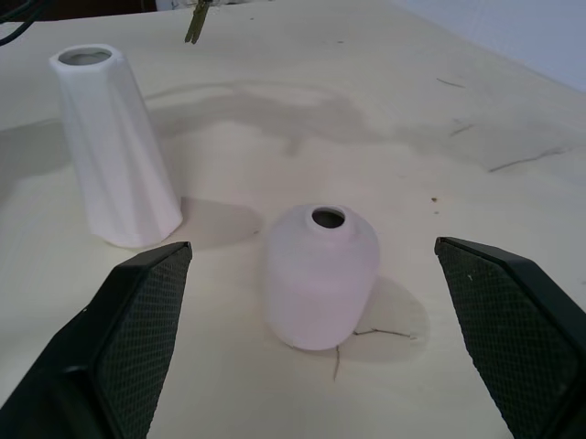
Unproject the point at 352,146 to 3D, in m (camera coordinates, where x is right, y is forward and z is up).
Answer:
(0.074, 0.420, 0.083)

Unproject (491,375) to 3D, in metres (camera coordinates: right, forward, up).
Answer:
(0.043, 0.076, -0.033)

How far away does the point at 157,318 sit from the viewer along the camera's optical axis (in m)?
0.077

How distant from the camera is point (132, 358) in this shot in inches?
2.57

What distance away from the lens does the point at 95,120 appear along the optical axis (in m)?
0.229

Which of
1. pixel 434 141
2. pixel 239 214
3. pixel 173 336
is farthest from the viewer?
pixel 434 141

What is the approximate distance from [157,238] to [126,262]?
224mm

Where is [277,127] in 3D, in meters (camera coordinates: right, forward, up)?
(-0.012, 0.436, 0.109)

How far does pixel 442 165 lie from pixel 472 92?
22.1 cm

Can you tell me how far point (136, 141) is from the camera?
24.7cm

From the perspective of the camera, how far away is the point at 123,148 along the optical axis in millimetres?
246

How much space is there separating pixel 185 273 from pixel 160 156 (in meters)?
0.191

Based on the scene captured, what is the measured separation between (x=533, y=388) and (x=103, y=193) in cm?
26.7

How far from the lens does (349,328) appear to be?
221mm

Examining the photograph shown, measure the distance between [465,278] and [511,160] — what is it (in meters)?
0.415

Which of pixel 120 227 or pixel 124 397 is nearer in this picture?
pixel 124 397

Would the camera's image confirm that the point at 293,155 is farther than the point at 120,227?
Yes

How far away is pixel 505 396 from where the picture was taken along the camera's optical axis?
0.235 feet

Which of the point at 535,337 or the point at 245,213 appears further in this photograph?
the point at 245,213

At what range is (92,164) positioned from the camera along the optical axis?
24.6cm

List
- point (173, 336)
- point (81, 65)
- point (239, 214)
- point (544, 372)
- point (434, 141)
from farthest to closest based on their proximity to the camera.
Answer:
point (434, 141) → point (239, 214) → point (81, 65) → point (173, 336) → point (544, 372)

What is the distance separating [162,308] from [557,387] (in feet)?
0.249

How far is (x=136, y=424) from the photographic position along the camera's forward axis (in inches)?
2.62
